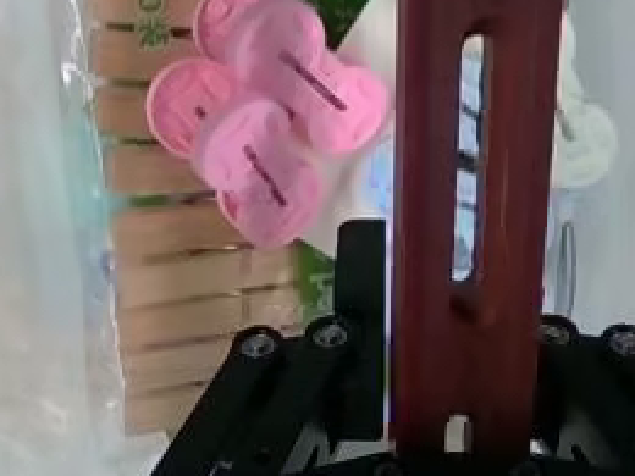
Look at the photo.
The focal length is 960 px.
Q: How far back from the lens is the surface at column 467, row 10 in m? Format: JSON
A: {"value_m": 0.122}
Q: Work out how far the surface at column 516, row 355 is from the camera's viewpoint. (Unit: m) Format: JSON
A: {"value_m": 0.141}
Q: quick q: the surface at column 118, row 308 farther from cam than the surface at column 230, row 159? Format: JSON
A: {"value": true}
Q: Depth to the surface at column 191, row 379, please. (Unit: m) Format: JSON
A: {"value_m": 0.273}
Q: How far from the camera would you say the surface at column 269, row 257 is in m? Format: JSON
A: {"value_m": 0.258}
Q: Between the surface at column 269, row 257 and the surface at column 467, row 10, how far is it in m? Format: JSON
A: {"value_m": 0.143}
